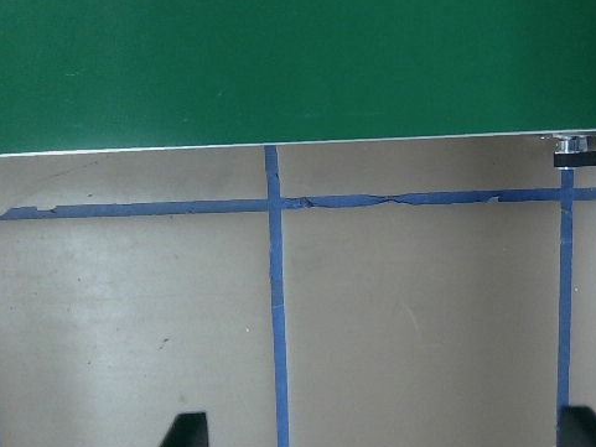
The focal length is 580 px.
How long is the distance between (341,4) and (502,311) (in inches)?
10.88

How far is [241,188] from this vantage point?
46.8cm

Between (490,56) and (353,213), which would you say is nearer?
(490,56)

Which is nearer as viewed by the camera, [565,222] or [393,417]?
[565,222]

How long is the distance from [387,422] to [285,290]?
0.143 m

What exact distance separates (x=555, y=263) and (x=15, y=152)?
0.414m

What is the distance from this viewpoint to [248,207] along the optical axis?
1.541 feet

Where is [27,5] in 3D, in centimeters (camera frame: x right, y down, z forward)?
(-17.6, -14.2, 38.5)

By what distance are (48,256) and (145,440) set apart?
6.85 inches

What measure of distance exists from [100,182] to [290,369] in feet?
0.713

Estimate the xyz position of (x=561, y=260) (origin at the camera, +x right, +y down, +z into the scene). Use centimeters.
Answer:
(21.7, 3.1, 46.2)

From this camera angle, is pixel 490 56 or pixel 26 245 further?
pixel 26 245

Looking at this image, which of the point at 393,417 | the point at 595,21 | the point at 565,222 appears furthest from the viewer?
the point at 393,417

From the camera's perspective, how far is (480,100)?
0.377m

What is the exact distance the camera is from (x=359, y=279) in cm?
47.3

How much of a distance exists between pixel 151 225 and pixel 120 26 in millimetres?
160

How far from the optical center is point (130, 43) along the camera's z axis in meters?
0.384

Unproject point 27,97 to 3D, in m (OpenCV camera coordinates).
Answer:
(-0.178, -0.084, 0.392)

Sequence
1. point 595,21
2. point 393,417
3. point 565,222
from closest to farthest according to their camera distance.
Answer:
point 595,21, point 565,222, point 393,417

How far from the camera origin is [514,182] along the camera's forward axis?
0.456 m

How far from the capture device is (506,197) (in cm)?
45.8

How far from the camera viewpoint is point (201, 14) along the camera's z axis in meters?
0.380

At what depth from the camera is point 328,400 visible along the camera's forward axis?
0.488 metres
